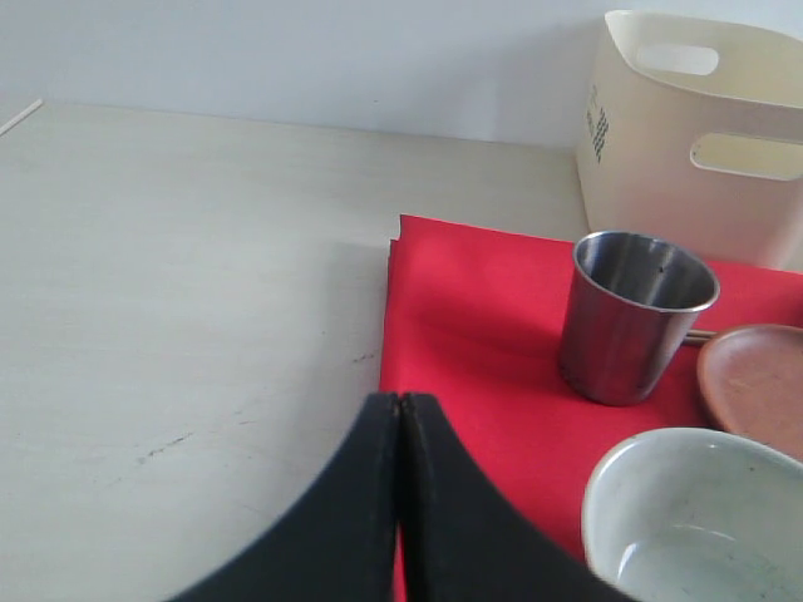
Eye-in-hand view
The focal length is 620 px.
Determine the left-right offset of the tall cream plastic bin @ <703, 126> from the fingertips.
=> Right: 20.3 centimeters
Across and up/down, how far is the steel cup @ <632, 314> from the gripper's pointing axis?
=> Right: 11.6 centimeters, then down: 5.7 centimeters
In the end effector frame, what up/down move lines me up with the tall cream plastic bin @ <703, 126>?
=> Up: 1.7 centimeters
